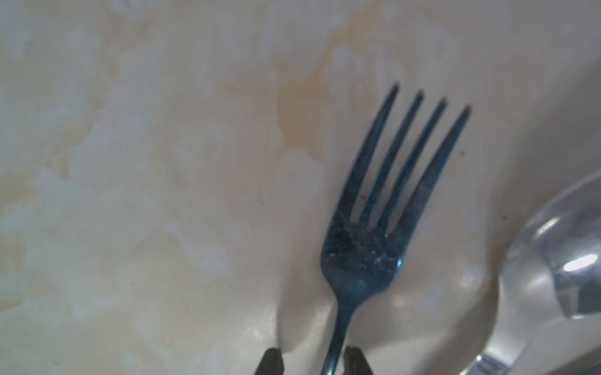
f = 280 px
As seen in the photo, which lies farther from the camera: the spot at (144,316) or the spot at (372,15)?
Answer:
The spot at (144,316)
As seen in the photo, which lies farther from the camera: the spot at (46,220) or the spot at (186,82)?
Answer:
The spot at (46,220)
As seen in the photo, which lies farther from the camera: the table at (94,145) or the spot at (557,116)?
Answer:
The table at (94,145)
As seen in the photo, which lies farther from the camera: the spot at (33,262) or the spot at (184,29)?
Answer:
The spot at (33,262)
